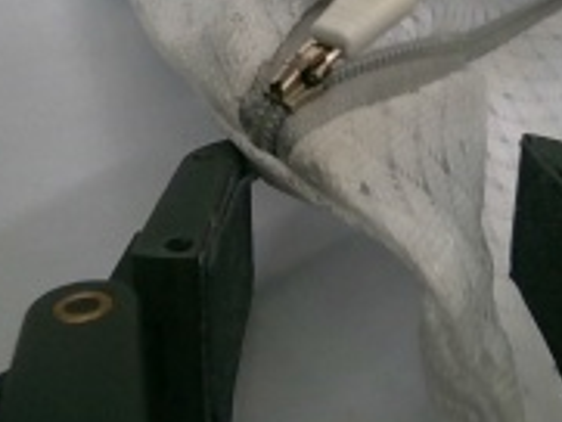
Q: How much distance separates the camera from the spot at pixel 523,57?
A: ~14.3 centimeters.
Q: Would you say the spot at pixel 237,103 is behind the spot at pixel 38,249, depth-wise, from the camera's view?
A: No.
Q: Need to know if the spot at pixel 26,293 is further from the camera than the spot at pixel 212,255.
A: Yes.
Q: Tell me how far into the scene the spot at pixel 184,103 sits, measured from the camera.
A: ~13.5 centimeters.
